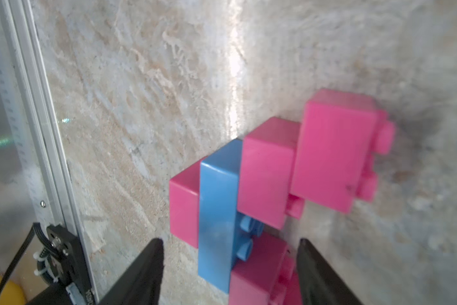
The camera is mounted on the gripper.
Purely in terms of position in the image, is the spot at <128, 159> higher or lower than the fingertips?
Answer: Higher.
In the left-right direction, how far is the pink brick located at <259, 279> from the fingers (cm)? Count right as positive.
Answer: 1.1
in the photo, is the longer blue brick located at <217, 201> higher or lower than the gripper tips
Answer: Higher.
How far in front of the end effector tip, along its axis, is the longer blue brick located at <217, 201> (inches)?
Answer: 0.3
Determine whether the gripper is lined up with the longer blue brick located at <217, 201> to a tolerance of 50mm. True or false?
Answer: True.
